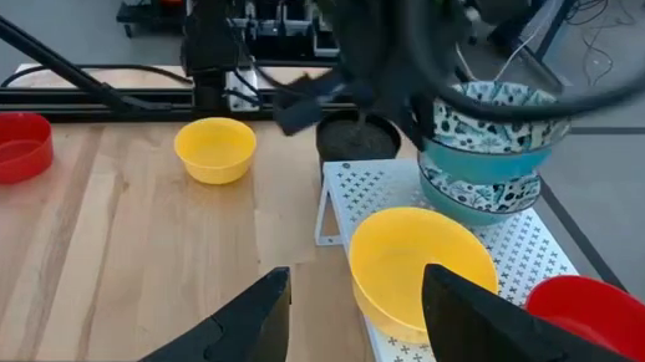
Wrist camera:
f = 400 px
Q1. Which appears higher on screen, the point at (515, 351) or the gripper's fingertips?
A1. The gripper's fingertips are higher in the image.

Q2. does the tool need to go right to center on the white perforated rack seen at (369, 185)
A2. Yes.

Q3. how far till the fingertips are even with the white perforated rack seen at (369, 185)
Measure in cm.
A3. The white perforated rack seen at (369, 185) is 32.7 centimetres ahead.

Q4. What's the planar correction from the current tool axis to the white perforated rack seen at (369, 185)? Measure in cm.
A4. The sideways and vertical offset from the gripper's axis to the white perforated rack seen at (369, 185) is 4.8 centimetres to the right and 7.1 centimetres down.

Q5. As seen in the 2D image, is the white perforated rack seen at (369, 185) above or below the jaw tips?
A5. In the 2D image, the white perforated rack seen at (369, 185) is above the jaw tips.

